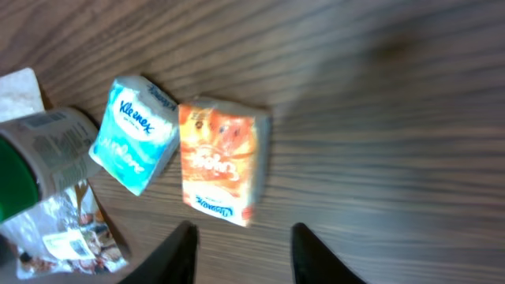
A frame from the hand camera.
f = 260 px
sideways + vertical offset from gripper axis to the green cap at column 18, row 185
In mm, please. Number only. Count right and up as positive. -154, -26
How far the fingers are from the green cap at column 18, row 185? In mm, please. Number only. 171
